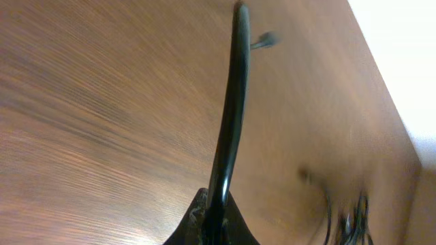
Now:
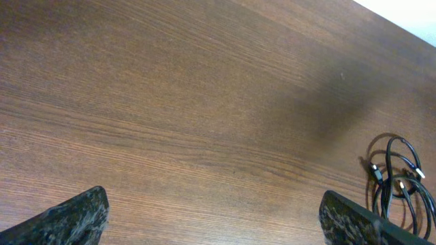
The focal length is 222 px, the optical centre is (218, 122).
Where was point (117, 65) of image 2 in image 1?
[182, 73]
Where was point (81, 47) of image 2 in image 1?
[146, 35]
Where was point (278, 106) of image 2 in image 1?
[304, 153]
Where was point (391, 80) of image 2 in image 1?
[376, 142]
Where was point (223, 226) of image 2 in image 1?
out of view
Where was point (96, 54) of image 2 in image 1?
[162, 51]
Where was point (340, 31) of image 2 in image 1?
[363, 89]
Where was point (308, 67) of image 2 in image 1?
[335, 118]
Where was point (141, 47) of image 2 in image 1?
[212, 56]
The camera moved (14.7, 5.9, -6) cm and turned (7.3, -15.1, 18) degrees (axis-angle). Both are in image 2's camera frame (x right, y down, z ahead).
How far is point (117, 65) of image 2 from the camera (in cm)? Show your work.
Match in image 1: (182, 73)
Lens distortion: small
Corrected for the turn = (182, 73) rotated by (-7.3, 15.1, -18) degrees = (232, 106)
Disparity in x = 232 - 117 = 115 px
Pixels from centre = 232 - 218 = 14 px
Depth = (focal length * move right - pixels from centre * move ahead) / disparity = (222 * 14.7 - 14 * (-6)) / 115 = (3263.4 - (-84)) / 115 = 3347.4 / 115 = 29.1 cm
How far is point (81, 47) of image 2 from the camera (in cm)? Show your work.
Match in image 1: (146, 35)
Lens distortion: small
Corrected for the turn = (146, 35) rotated by (-7.3, 15.1, -18) degrees = (191, 85)
Disparity in x = 191 - 81 = 110 px
Pixels from centre = 191 - 218 = -27 px
Depth = (focal length * move right - pixels from centre * move ahead) / disparity = (222 * 14.7 - (-27) * (-6)) / 110 = (3263.4 - 162) / 110 = 3101.4 / 110 = 28.2 cm
